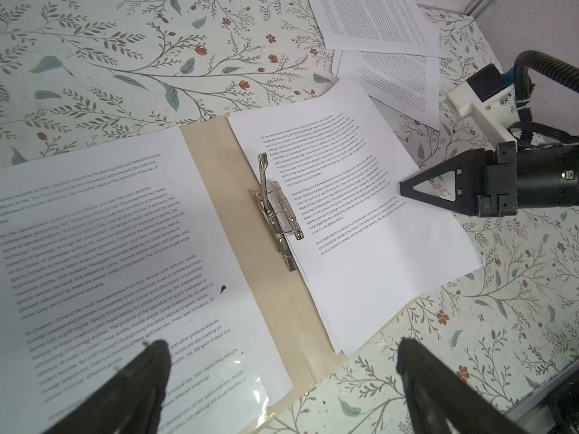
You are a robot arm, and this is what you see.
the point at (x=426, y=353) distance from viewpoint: 8.0 cm
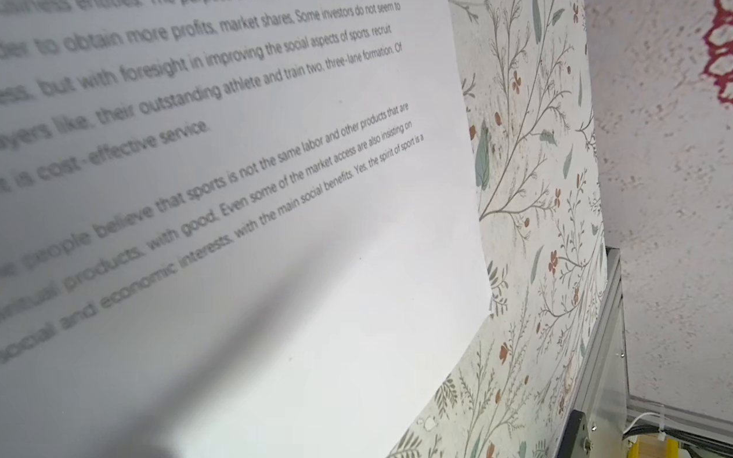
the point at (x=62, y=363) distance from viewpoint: 8.1 cm
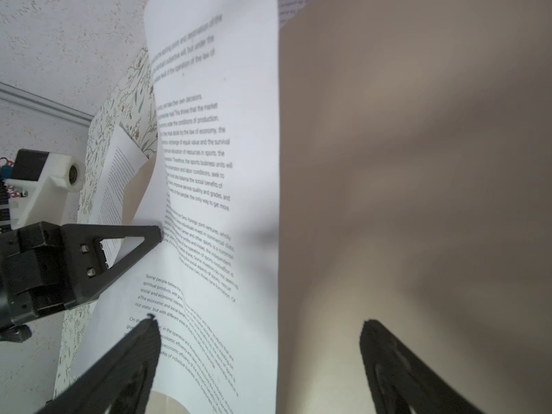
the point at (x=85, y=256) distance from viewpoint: 19.5 cm
